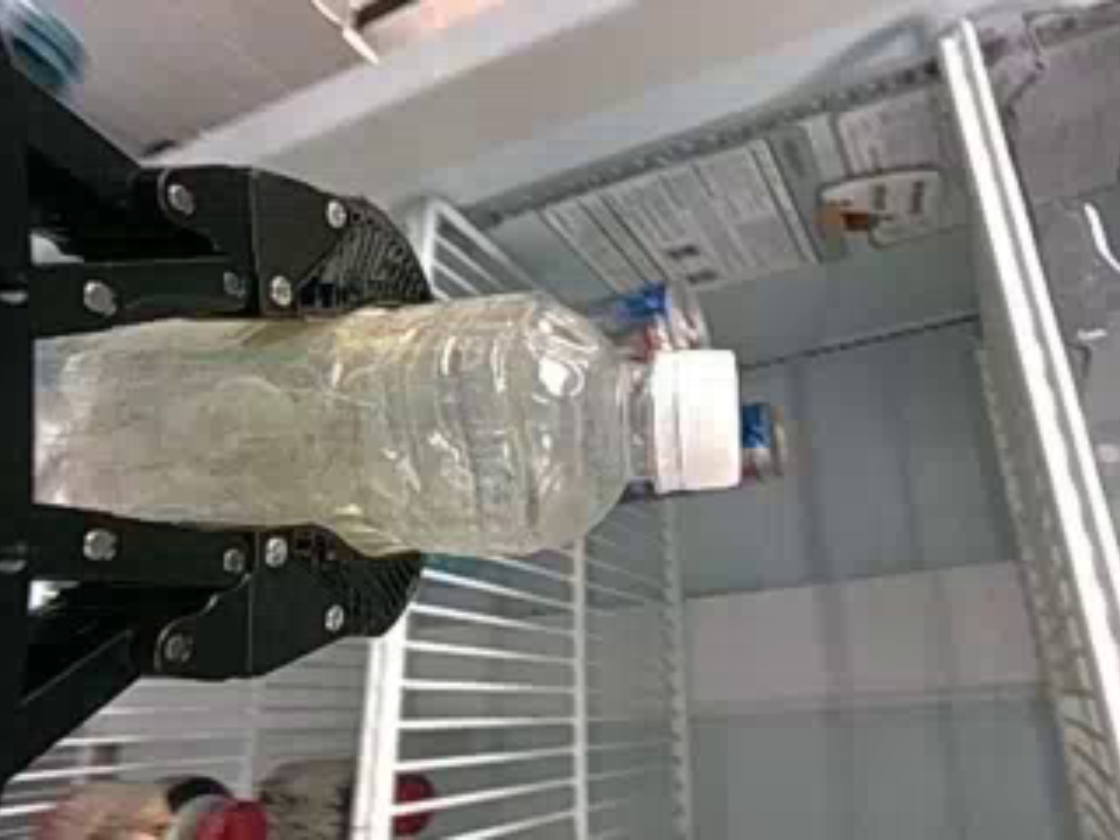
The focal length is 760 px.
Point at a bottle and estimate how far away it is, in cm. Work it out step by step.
Location: (442, 428)
Edge pixels: (383, 308), (389, 550)
Apparent span = √((389 - 383)² + (550 - 308)²) = 242 px
Actual span ≈ 4.9 cm
Depth = focal length · actual span / apparent span = 760 · 4.9 / 242 = 15.4 cm
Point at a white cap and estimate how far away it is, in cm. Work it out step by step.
Location: (698, 376)
Edge pixels: (693, 350), (699, 486)
Apparent span = √((699 - 693)² + (486 - 350)²) = 136 px
Actual span ≈ 2.9 cm
Depth = focal length · actual span / apparent span = 760 · 2.9 / 136 = 16.2 cm
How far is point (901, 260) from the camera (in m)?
0.518
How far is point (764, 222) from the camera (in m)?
0.471
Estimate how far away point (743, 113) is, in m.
0.384
